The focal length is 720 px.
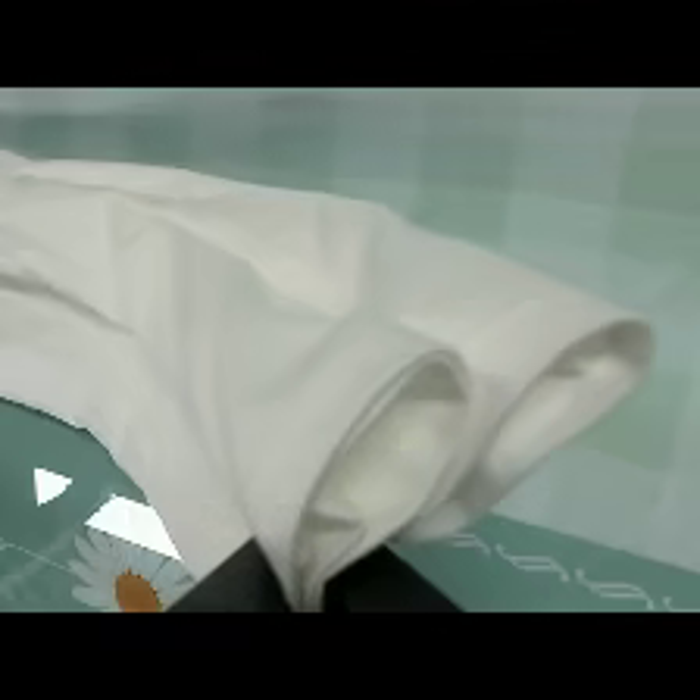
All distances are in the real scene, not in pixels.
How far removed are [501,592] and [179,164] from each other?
0.843ft

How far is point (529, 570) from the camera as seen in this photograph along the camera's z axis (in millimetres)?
325

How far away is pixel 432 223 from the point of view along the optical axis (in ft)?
0.981

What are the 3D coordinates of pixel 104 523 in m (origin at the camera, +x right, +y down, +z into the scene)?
(-0.126, 0.085, 0.455)

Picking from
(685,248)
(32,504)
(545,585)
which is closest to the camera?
(685,248)

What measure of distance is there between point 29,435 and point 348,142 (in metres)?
0.287

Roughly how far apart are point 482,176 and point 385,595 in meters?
0.199

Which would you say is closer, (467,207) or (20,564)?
(467,207)

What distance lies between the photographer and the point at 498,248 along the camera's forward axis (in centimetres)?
28.8

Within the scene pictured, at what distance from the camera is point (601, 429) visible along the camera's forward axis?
0.289m

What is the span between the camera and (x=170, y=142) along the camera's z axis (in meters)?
0.352

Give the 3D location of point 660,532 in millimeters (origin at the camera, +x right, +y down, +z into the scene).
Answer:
(144, 58, 290)

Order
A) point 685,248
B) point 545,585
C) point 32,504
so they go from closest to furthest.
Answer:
point 685,248, point 545,585, point 32,504

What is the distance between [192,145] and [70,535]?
10.64 inches

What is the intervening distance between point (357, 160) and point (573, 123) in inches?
3.45

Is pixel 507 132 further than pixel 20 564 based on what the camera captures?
No

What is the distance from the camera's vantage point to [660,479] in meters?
0.284

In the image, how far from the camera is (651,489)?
28.6 cm

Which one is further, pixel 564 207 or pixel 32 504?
pixel 32 504

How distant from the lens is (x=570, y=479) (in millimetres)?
302

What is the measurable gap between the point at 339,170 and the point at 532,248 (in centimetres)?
9.0

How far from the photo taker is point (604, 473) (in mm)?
294

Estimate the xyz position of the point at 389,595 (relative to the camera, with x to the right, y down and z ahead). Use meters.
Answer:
(0.016, 0.039, 0.137)
